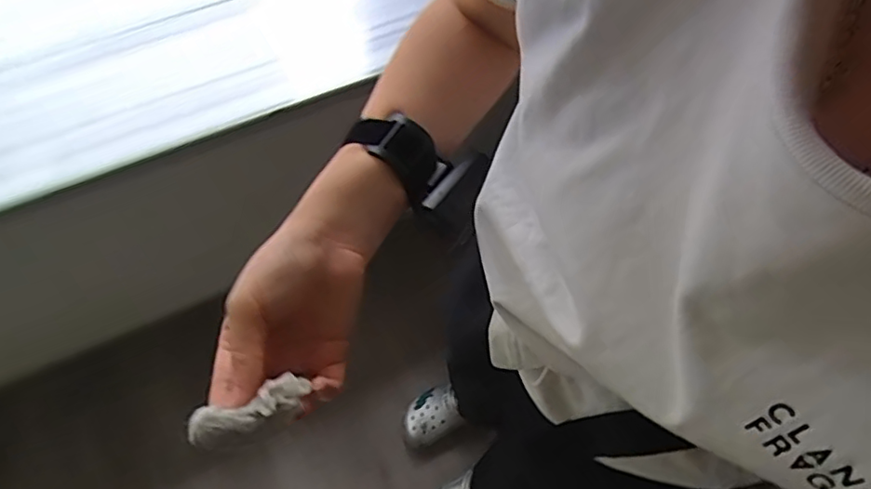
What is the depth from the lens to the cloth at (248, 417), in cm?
29.9
